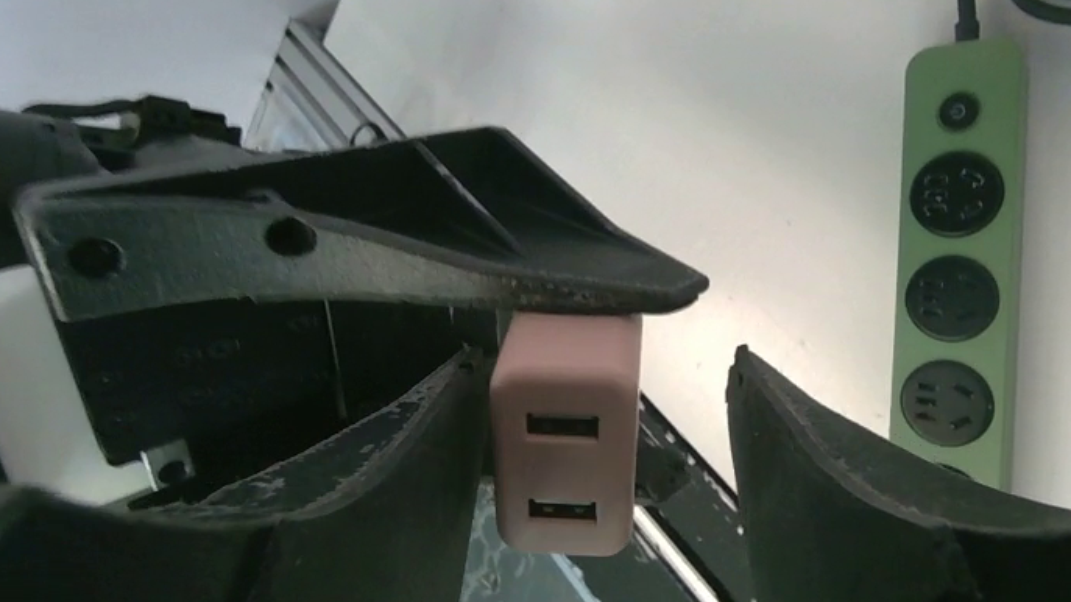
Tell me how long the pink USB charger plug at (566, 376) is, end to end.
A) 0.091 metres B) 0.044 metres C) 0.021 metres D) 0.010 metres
B)
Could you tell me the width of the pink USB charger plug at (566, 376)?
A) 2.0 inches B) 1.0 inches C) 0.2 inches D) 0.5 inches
B)
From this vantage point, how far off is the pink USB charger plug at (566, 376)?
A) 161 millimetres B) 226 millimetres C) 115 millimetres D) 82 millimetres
C)
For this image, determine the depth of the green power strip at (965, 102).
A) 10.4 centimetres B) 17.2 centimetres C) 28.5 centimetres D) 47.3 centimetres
C)
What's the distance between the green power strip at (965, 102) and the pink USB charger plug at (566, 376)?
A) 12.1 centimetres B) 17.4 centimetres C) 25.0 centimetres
C)
